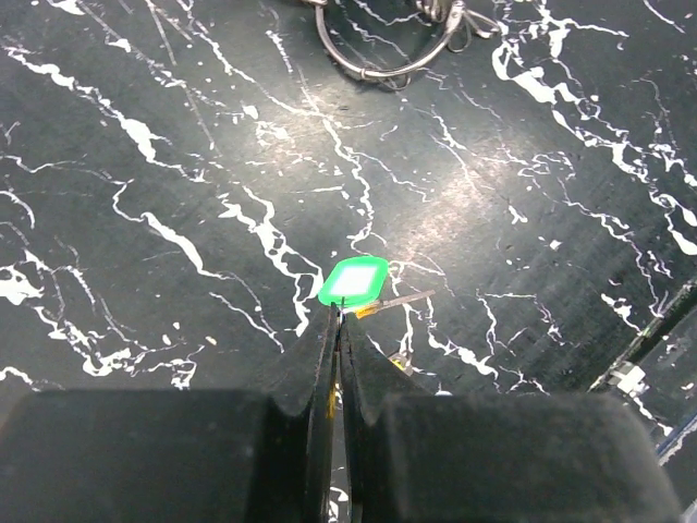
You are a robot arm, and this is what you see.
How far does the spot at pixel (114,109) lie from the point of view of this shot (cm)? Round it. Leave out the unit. 25
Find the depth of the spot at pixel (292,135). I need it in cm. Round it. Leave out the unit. 26
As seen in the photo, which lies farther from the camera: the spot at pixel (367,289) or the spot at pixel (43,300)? spot at pixel (43,300)
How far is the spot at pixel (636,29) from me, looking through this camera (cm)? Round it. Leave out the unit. 27
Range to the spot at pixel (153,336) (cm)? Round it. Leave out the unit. 27
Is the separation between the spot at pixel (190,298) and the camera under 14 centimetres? no
